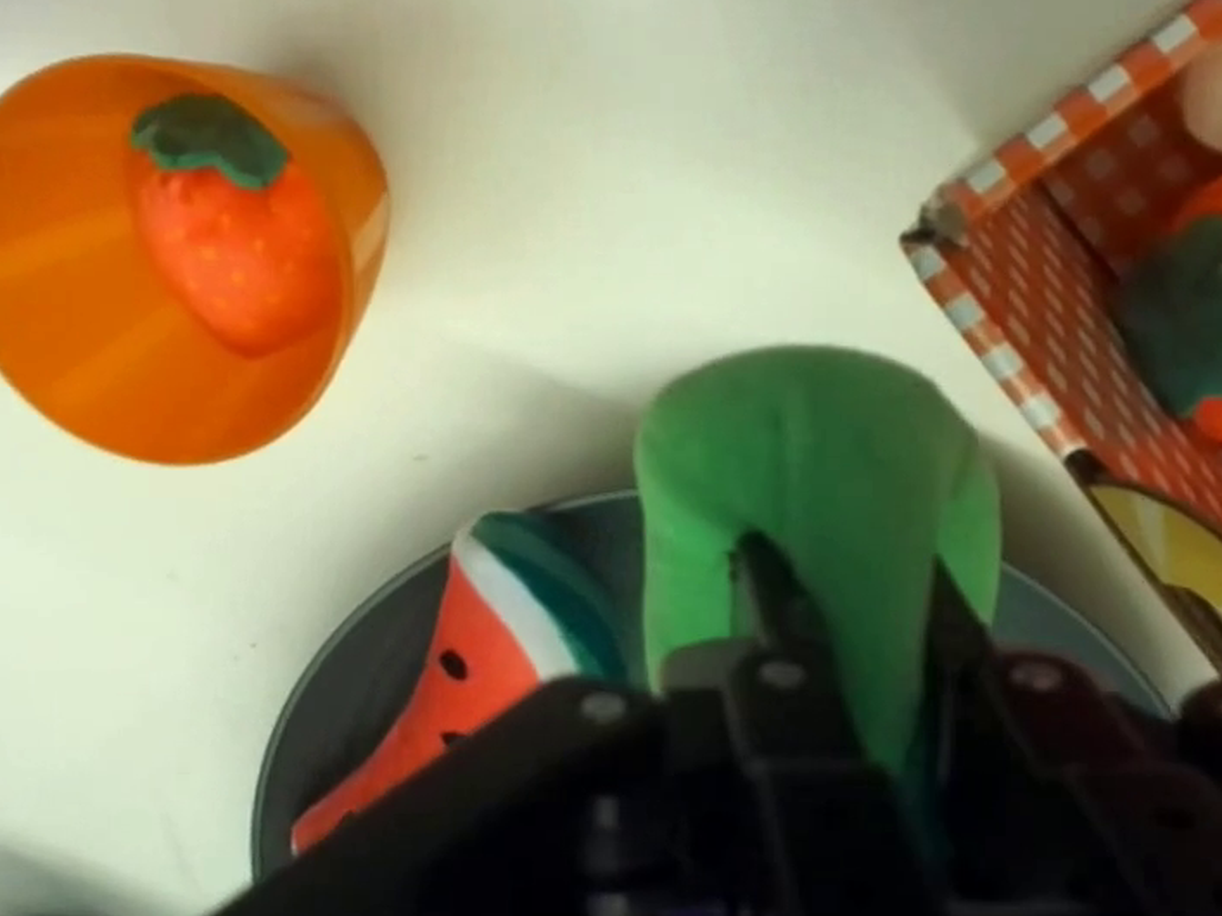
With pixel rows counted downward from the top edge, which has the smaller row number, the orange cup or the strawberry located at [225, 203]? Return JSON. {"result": "the strawberry"}
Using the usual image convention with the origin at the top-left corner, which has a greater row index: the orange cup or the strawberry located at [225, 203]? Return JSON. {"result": "the orange cup"}
